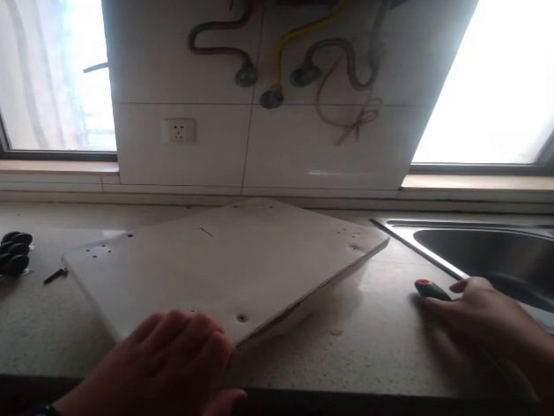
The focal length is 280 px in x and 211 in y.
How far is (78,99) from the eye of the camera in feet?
3.93

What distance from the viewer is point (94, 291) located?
28.5 cm

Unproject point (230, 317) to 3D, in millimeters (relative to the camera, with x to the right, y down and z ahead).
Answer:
(-50, 149, 295)

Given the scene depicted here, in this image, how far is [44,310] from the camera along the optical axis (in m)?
0.34

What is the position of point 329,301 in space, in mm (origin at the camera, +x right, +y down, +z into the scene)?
(71, 190, 497)

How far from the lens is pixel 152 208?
76.8cm

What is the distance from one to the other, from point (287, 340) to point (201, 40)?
2.335 feet

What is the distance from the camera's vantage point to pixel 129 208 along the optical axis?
0.73 m

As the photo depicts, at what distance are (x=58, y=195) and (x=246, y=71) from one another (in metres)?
0.69

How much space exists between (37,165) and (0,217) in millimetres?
241

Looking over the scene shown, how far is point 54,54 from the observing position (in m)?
0.98

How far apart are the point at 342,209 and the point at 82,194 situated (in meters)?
0.80

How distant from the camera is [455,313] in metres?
0.46

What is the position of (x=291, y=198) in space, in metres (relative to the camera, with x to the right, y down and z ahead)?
(0.035, -0.039, 0.875)

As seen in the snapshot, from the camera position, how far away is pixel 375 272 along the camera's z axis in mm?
612

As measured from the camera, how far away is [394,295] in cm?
55.9
